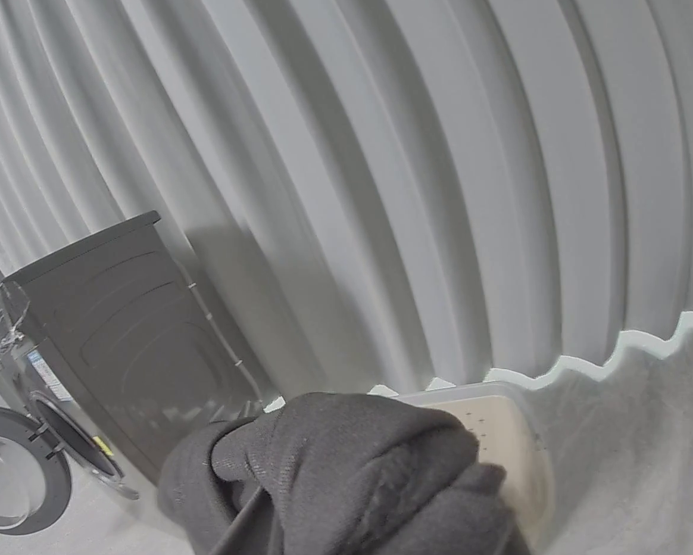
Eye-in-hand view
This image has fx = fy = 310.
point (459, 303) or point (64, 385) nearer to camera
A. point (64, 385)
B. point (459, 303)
A
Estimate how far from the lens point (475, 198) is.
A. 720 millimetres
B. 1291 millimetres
A
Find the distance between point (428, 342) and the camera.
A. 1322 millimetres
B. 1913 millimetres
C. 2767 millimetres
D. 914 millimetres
D
